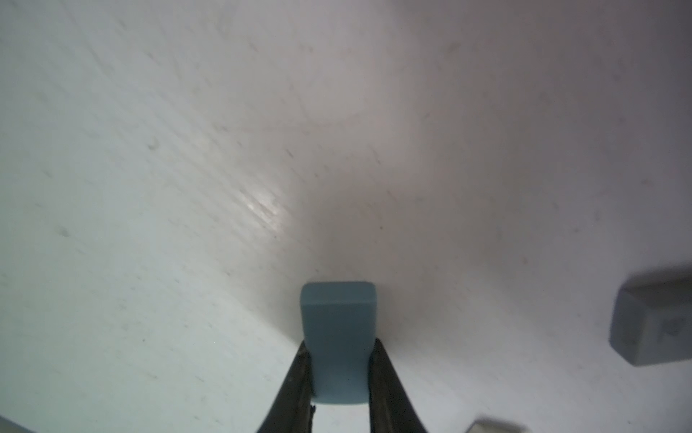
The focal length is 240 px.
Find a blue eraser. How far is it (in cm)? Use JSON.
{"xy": [337, 305], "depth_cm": 7.8}
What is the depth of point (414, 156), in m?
0.068
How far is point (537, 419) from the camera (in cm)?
10.6
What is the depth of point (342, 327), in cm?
8.1
